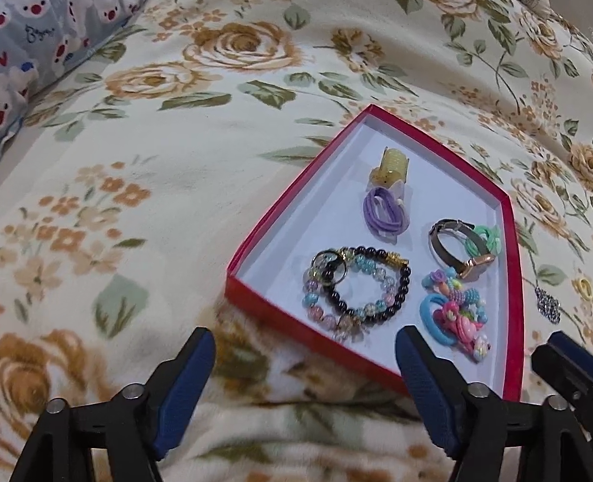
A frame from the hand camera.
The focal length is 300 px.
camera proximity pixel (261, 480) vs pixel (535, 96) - pixel (261, 480)
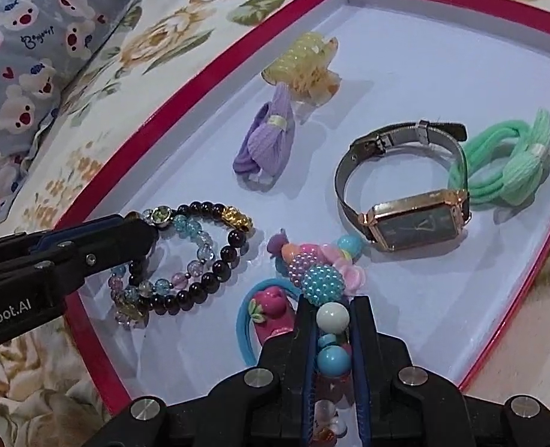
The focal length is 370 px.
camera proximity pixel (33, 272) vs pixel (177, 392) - pixel (33, 272)
